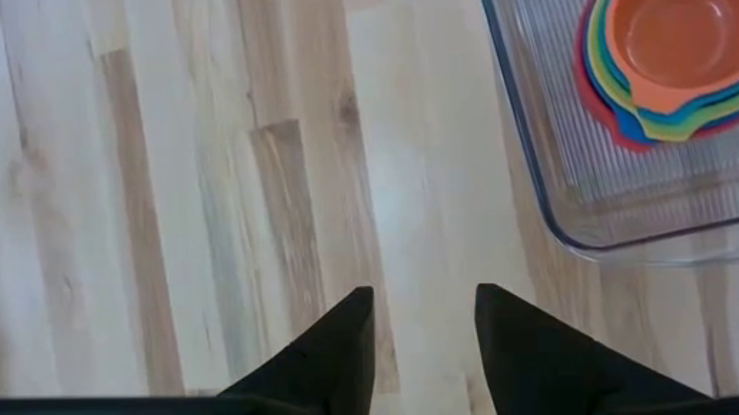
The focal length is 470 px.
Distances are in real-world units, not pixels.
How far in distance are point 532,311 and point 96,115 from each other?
393 mm

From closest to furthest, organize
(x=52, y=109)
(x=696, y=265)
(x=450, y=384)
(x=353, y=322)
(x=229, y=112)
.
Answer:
1. (x=353, y=322)
2. (x=696, y=265)
3. (x=450, y=384)
4. (x=229, y=112)
5. (x=52, y=109)

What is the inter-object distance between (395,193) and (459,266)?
0.201 feet

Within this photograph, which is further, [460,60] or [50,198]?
[50,198]

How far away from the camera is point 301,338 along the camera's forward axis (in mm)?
76

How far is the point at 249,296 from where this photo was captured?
337mm

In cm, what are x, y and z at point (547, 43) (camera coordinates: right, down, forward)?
(10.3, -9.5, 26.8)

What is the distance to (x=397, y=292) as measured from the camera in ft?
0.988

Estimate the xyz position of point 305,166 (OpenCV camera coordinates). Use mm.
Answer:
(-43, -28, 319)

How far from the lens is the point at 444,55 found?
287mm

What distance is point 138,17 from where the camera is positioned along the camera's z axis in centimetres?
36.1

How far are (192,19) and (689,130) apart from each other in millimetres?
323

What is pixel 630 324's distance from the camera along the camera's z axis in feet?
0.843

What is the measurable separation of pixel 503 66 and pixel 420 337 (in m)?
0.175

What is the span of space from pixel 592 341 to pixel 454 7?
0.838ft

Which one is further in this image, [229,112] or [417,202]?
[229,112]

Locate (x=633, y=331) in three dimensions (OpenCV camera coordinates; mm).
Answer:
(151, 71, 257)

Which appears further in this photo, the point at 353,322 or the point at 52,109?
the point at 52,109

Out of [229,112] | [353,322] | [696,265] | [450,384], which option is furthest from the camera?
[229,112]

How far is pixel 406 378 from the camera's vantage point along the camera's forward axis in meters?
0.301

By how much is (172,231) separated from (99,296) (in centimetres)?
9.5

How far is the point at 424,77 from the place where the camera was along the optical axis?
0.292 meters

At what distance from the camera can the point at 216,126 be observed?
34.1 cm
